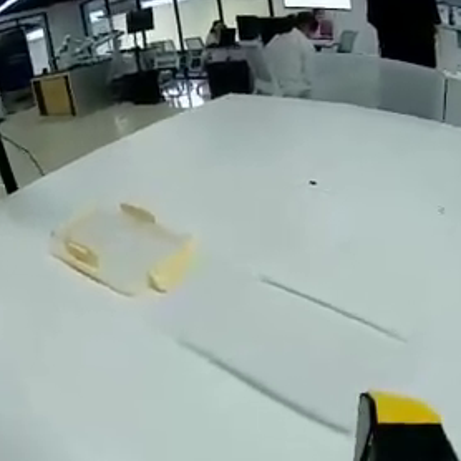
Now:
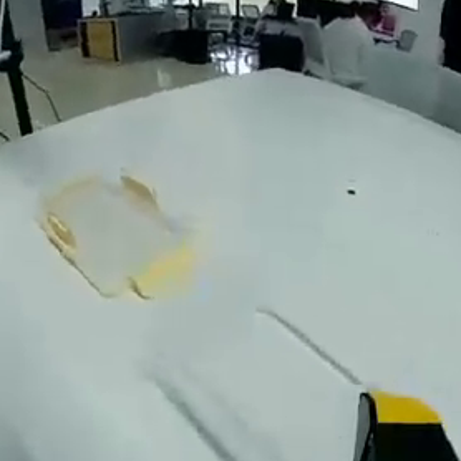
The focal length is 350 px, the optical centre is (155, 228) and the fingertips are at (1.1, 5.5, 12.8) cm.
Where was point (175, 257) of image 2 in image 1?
[179, 257]
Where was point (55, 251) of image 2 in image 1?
[74, 271]
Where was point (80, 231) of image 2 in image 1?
[95, 252]
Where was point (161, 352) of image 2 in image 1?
[186, 326]
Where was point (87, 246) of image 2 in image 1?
[104, 262]
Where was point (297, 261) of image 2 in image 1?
[283, 242]
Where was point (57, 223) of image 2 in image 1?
[76, 247]
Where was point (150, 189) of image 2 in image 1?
[148, 211]
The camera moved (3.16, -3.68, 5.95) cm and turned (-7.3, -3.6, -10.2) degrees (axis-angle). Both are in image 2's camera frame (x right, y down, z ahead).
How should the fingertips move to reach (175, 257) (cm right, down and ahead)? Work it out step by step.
Match in image 1: (179, 257)
Lens distortion: small
Corrected for the turn = (179, 257) rotated by (7.3, 3.6, 10.2) degrees = (199, 218)
Parallax in y = 218 - 257 = -39 px
Pixels from centre = 218 - 228 = -10 px
Depth = (focal length * move down - pixels from centre * move ahead) / parallax = (350 * (-3.68) - (-10) * 5.95) / (-39) = (-1288 - (-59.5)) / (-39) = -1228.5 / (-39) = 31.5 cm
Right of the camera = (x - centre x) * depth / focal length = (175 - 155) * 31.5 / 350 = 1.8 cm
Down from the camera = (y - centre y) * depth / focal length = (257 - 228) * 31.5 / 350 = 2.6 cm
From the fingertips = (right, down, depth) - fingertips = (1.8, 2.6, 31.5) - (1.1, 5.5, 12.8) = (0.7, -2.9, 18.7) cm
Between the fingers? no
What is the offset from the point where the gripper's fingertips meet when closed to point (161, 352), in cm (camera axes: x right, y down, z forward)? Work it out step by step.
Match in image 1: (186, 326)
Lens distortion: small
Corrected for the turn = (186, 326) rotated by (7.3, 3.6, 10.2) degrees = (193, 286)
Parallax in y = 286 - 352 = -66 px
Pixels from centre = 286 - 228 = 58 px
Depth = (focal length * move down - pixels from centre * move ahead) / parallax = (350 * (-3.68) - 58 * 5.95) / (-66) = (-1288 - 345.1) / (-66) = -1633.1 / (-66) = 24.7 cm
Right of the camera ≈ 0.5 cm
Down from the camera ≈ 9.2 cm
From the fingertips = (right, down, depth) - fingertips = (0.5, 9.2, 24.7) - (1.1, 5.5, 12.8) = (-0.6, 3.7, 11.9) cm
Between the fingers? no
